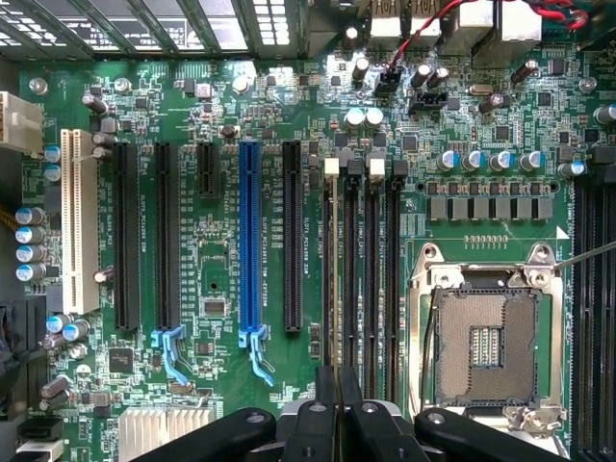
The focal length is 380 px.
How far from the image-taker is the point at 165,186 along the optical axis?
0.183m

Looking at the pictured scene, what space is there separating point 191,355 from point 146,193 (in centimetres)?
8.4

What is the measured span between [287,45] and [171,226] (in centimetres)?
10.3

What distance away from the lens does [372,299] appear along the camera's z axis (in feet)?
0.617

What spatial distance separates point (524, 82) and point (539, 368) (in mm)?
144

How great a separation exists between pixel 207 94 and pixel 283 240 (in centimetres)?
8.1

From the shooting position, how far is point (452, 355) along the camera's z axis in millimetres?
188

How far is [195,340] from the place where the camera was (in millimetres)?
191

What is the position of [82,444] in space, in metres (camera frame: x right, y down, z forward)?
(-0.115, 0.107, 0.192)

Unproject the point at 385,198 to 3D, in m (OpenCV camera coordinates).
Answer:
(0.039, -0.018, 0.187)

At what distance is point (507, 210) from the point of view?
18.3 cm

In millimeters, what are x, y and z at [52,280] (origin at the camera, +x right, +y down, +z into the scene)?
(-129, 23, 190)

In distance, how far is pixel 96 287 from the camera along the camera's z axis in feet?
0.610

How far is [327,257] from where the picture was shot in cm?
18.8

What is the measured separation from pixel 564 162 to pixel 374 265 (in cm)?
10.8

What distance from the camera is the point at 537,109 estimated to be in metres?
0.188

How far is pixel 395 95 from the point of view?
18.8 cm

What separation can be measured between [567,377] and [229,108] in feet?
0.715
